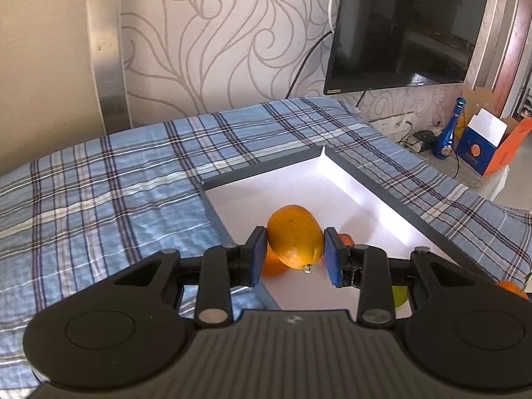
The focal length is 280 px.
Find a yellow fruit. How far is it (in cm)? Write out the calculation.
Pixel: (295, 236)
Opposite edges: (276, 211), (315, 263)
Size in pixels = √((315 − 276)² + (263 − 211)²) = 65 px
Physical size ≈ 3.5 cm
Depth = focal length × physical size ÷ size in pixels = 280 × 3.5 ÷ 65 = 15.1 cm
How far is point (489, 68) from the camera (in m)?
1.448
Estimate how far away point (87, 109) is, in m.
0.376
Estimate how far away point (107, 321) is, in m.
0.049
